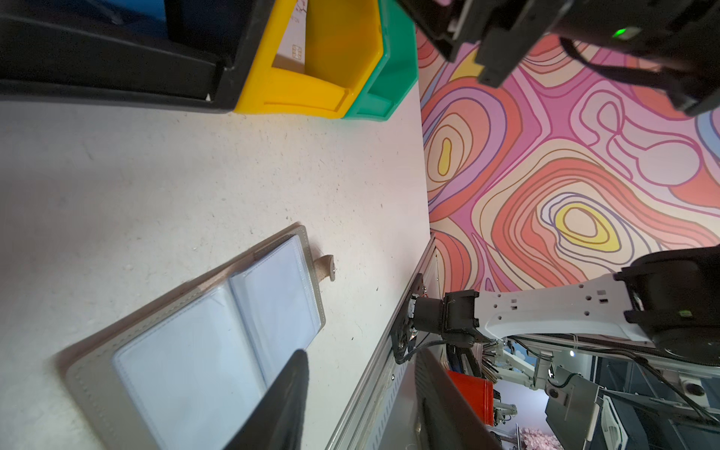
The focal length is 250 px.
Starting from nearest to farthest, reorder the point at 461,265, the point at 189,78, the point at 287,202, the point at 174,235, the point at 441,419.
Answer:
the point at 441,419 → the point at 189,78 → the point at 174,235 → the point at 287,202 → the point at 461,265

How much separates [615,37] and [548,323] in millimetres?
338

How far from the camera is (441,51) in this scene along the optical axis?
0.493ft

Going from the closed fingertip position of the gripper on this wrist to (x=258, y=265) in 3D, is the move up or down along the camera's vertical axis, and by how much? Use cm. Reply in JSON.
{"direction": "up", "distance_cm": 2.2}

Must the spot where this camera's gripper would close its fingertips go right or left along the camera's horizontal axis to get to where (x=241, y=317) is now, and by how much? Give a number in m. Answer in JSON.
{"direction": "left", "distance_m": 0.080}

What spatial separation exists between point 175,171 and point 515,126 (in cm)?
68.7

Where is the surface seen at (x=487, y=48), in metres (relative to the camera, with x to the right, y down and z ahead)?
(0.063, -0.081, 0.126)

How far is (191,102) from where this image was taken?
0.391ft

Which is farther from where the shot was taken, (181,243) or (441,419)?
(181,243)

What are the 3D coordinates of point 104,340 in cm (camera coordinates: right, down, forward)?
(-12.0, 5.2, 11.7)

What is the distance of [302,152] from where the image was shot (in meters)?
0.237

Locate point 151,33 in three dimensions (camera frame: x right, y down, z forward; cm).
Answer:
(-10.2, -8.6, 12.2)

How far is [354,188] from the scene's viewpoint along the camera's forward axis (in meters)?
0.329

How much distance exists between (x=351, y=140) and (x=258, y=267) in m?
0.201

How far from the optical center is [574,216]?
0.603 metres

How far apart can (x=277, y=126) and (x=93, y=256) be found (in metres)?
0.141

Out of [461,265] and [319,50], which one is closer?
[319,50]

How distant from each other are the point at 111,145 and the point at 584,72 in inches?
29.70

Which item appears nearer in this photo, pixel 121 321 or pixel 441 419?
pixel 441 419

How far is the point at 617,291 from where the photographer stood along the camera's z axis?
0.986 ft

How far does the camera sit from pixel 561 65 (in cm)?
53.6

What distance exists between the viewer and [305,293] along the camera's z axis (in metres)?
0.224

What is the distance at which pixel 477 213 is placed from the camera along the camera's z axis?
696 millimetres

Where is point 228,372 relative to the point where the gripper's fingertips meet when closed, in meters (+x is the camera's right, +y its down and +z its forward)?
(-0.085, 0.040, 0.068)

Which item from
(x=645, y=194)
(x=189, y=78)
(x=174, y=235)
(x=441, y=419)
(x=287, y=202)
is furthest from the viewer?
(x=645, y=194)

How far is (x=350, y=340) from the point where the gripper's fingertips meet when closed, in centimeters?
24.1

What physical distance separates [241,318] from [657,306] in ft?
1.349
